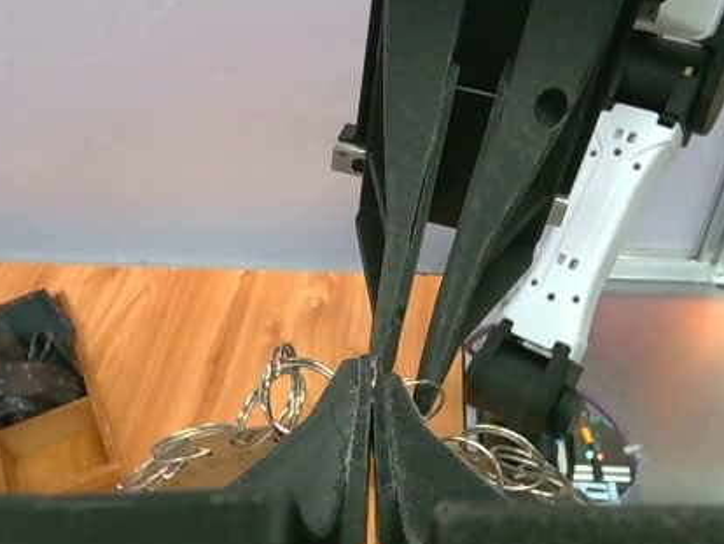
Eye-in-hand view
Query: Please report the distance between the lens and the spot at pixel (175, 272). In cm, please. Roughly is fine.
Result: 83 cm
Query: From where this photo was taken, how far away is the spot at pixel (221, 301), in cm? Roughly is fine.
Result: 79 cm
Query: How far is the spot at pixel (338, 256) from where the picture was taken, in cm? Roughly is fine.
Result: 88 cm
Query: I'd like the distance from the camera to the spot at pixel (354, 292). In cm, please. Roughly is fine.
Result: 79 cm
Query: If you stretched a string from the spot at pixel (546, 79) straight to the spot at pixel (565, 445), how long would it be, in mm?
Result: 508 mm
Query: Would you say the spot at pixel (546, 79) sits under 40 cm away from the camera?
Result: yes
